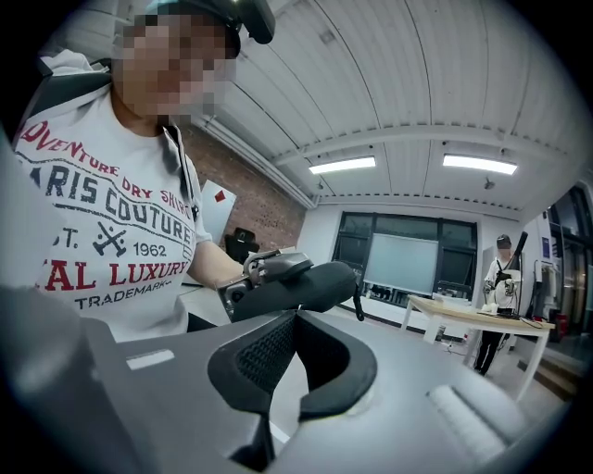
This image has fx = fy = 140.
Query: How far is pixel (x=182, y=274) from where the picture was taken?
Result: 21.5 cm
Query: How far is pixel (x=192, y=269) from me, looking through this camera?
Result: 27.2 cm
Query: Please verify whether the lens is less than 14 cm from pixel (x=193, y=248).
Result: no
